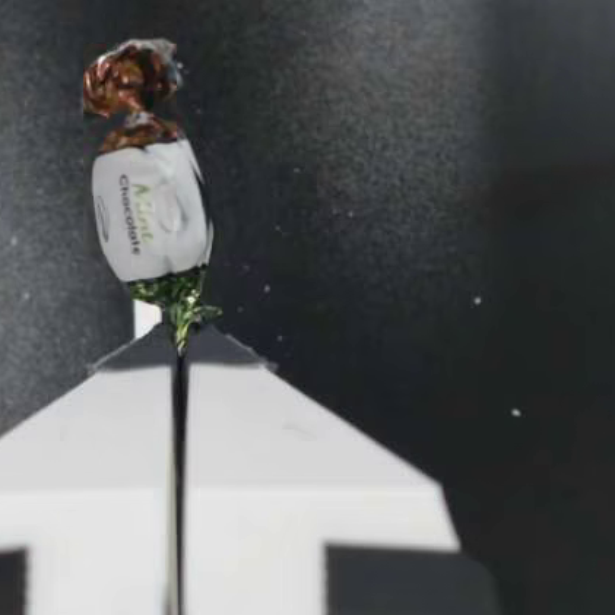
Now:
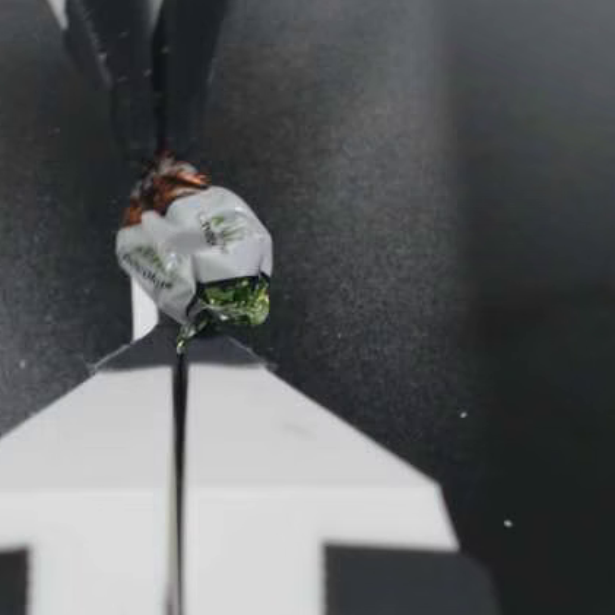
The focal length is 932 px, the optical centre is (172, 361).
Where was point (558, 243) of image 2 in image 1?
[592, 114]
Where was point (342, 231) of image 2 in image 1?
[359, 98]
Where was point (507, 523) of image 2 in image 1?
[514, 413]
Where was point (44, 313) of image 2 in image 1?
[36, 186]
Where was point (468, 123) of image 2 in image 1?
out of view
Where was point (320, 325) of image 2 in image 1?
[331, 202]
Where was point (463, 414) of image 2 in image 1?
[477, 300]
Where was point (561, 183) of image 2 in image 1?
[601, 45]
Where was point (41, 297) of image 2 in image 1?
[33, 168]
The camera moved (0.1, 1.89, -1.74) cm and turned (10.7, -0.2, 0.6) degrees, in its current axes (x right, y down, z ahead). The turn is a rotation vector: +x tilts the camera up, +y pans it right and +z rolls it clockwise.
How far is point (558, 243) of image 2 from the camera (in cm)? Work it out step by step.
Same point in image 1: (592, 114)
Lens distortion: small
With the camera's turn undone = (592, 114) rotated by (-10.7, 0.2, -0.6) degrees = (581, 289)
Disparity in y = 289 - 243 = 46 px
Pixels from centre = 289 - 361 = -72 px
Depth = (focal length · move down - pixels from centre · move ahead) / disparity = (932 · 1.89 - (-72) · (-1.74)) / 46 = (1761.48 - 125.28) / 46 = 1636.2 / 46 = 35.6 cm
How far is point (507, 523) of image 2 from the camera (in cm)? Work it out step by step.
Same point in image 1: (514, 413)
Lens distortion: small
With the camera's turn undone = (514, 413) rotated by (-10.7, 0.2, -0.6) degrees = (529, 588)
Disparity in y = 588 - 523 = 65 px
Pixels from centre = 588 - 361 = 227 px
Depth = (focal length · move down - pixels from centre · move ahead) / disparity = (932 · 1.89 - 227 · (-1.74)) / 65 = (1761.48 - (-394.98)) / 65 = 2156.46 / 65 = 33.2 cm
